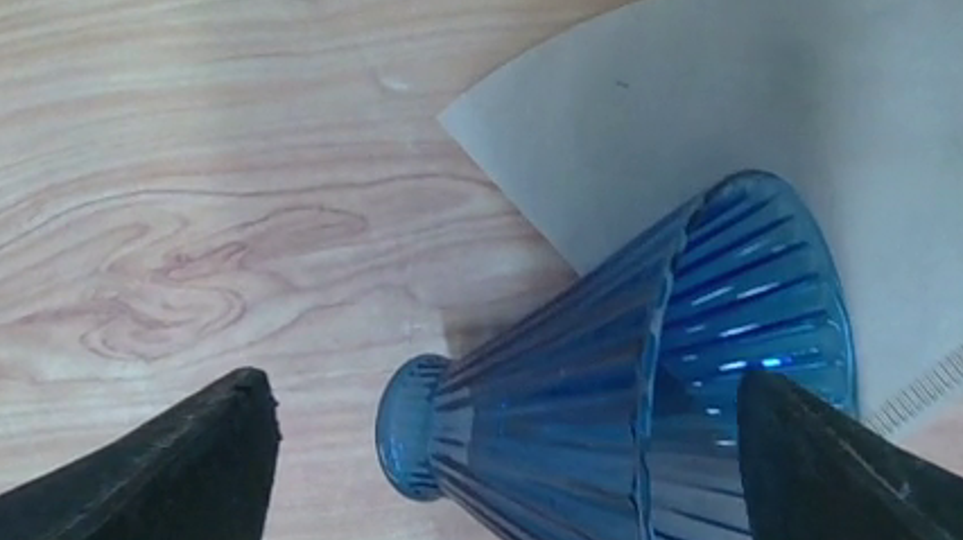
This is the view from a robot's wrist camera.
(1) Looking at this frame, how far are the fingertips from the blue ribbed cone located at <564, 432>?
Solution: The fingertips are 1.5 cm from the blue ribbed cone located at <564, 432>.
